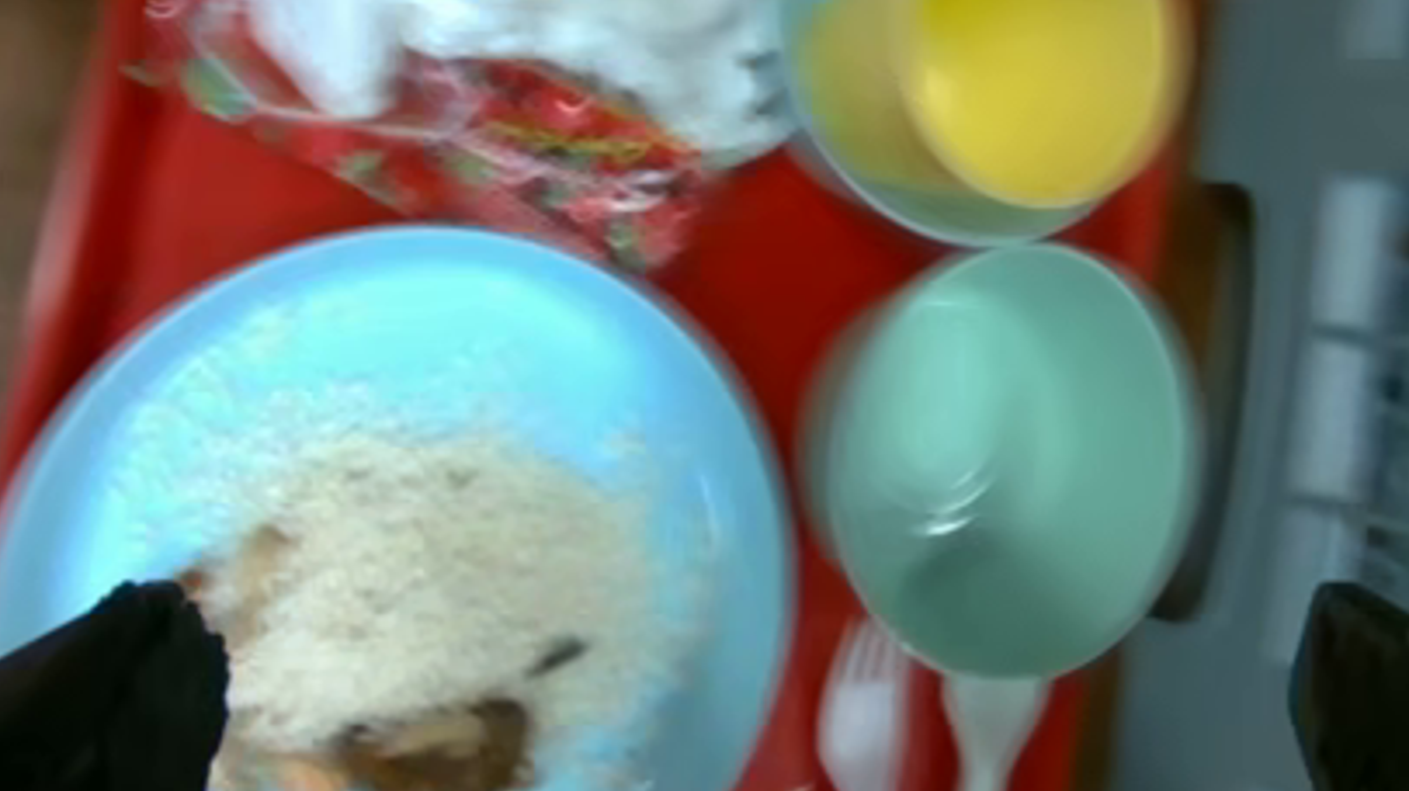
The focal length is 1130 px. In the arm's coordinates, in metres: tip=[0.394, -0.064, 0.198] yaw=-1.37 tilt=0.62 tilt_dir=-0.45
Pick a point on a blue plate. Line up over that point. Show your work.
Blue plate: pixel (428, 327)
Spot straight below the gripper: (428, 396)
Gap right in the image ~ -0.001 m
Gap up in the image ~ 0.017 m
Image right, in the arm's axes = (cos(yaw), sin(yaw)) = (cos(-1.37), sin(-1.37)) = (0.199, -0.980)
Image up, in the arm's axes = (-sin(yaw), cos(yaw)) = (0.980, 0.199)
Move = gap right * image right + gap up * image up = -0.001 * (0.199, -0.980) + 0.017 * (0.980, 0.199) = (0.016, 0.004) m
Goal = tip + move = (0.394, -0.064) + (0.016, 0.004) = (0.410, -0.060) m
Length of the move = sqrt(0.016**2 + 0.004**2) = 0.016 m
Lined up to begin with (within 0.02 m)? 0.016 < 0.02, so yes
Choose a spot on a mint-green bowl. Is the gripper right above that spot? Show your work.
Mint-green bowl: pixel (1001, 435)
Spot straight below the gripper: (428, 396)
Gap right in the image ~ 0.176 m
Gap up in the image ~ -0.018 m
Image right, in the arm's axes = (cos(yaw), sin(yaw)) = (cos(-1.37), sin(-1.37)) = (0.199, -0.980)
Image up, in the arm's axes = (-sin(yaw), cos(yaw)) = (0.980, 0.199)
Move = gap right * image right + gap up * image up = 0.176 * (0.199, -0.980) + (-0.018) * (0.980, 0.199) = (0.017, -0.176) m
Goal = tip + move = (0.394, -0.064) + (0.017, -0.176) = (0.411, -0.240) m
Length of the move = sqrt(0.017**2 + (-0.176)**2) = 0.177 m
Lined up (within 0.02 m)? 0.177 >= 0.02, so no
